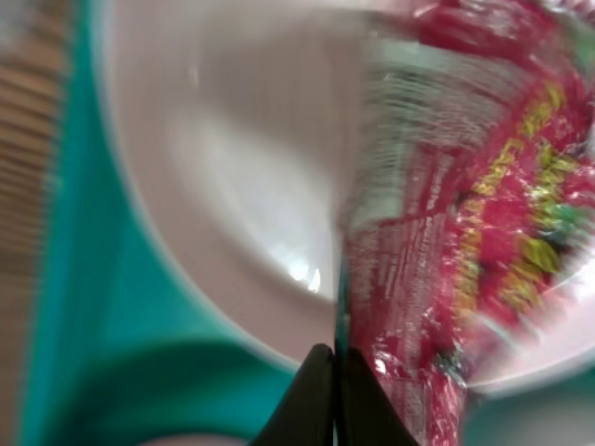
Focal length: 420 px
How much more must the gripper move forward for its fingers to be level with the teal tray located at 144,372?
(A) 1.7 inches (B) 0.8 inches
A
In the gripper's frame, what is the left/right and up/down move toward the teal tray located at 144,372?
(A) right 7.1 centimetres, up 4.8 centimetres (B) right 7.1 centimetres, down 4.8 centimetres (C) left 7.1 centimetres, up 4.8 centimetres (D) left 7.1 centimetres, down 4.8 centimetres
D
